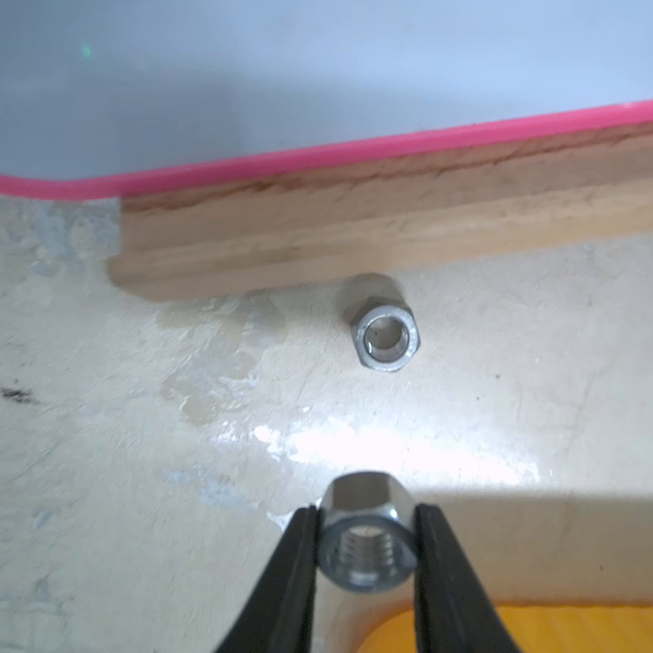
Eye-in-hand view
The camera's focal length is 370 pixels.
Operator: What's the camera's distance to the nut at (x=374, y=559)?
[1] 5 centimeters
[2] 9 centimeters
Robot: 2
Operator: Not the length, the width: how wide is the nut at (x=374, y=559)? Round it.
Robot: 2 centimeters
